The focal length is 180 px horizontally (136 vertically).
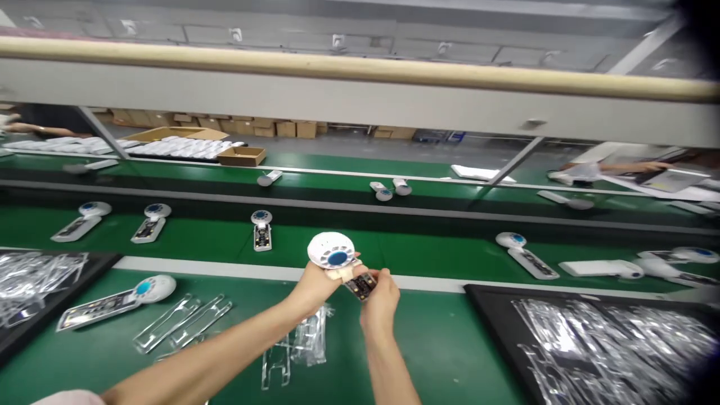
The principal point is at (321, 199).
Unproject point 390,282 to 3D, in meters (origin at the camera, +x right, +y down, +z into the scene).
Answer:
(0.112, 0.179, 0.284)

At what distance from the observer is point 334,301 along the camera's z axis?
38.9 cm

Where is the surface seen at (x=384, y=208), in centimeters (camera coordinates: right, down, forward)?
(21.3, 4.1, 59.6)

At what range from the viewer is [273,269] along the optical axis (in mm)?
501

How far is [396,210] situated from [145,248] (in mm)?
783

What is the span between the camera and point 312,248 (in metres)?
0.237

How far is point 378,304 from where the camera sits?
255mm

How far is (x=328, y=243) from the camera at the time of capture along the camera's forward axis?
0.228 meters

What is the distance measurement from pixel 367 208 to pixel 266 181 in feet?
1.563

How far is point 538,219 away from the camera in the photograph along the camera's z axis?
58.5cm

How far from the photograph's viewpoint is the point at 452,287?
43.4cm

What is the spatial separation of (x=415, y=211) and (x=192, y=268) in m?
0.696

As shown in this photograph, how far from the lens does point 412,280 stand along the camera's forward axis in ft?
1.496

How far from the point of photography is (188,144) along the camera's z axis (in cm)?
114.5

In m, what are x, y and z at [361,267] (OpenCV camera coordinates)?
(0.055, 0.125, 0.242)

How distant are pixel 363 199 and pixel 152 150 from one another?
4.093ft
